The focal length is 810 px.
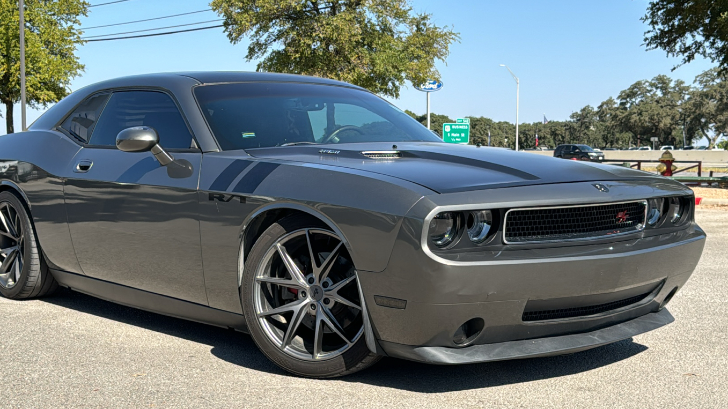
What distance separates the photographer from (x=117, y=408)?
3.27 m

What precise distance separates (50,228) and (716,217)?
10896 mm

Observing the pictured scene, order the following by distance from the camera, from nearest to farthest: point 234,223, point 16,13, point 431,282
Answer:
point 431,282
point 234,223
point 16,13

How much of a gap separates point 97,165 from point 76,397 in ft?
5.33

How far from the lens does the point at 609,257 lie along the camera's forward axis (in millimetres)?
3382

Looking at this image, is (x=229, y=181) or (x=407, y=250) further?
(x=229, y=181)

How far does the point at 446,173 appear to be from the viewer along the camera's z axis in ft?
11.4

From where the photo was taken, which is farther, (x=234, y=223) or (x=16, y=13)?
(x=16, y=13)

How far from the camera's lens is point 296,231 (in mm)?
3585

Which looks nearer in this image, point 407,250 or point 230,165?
point 407,250

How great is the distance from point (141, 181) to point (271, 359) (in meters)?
1.23

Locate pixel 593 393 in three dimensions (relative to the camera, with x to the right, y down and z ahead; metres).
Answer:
(0.98, 0.81, 3.50)

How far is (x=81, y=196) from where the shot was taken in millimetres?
4643

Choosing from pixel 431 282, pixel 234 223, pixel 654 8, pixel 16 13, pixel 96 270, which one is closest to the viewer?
pixel 431 282

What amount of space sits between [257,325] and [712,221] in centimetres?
1024

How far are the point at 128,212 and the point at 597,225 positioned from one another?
241 centimetres

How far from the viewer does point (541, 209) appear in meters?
3.33

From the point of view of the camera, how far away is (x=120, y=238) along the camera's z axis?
14.4 feet

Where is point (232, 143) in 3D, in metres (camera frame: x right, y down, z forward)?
(-0.67, -0.31, 4.14)

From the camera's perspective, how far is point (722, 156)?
5285 cm

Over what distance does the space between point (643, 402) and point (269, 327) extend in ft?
5.43

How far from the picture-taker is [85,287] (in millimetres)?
4874

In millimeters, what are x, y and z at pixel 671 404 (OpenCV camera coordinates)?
(1262, 822, 3361)
